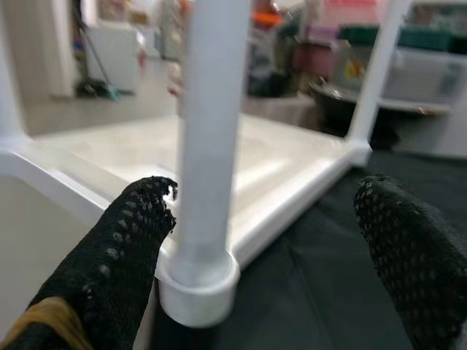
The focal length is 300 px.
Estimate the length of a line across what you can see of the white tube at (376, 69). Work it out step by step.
Real size ≈ 3.4 cm
Edges: (368, 67), (387, 72)
Size in the image = √((387 - 368)² + (72 - 67)²) = 20 px
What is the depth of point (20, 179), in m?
0.35
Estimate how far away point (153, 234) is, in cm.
8.5
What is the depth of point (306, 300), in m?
0.28
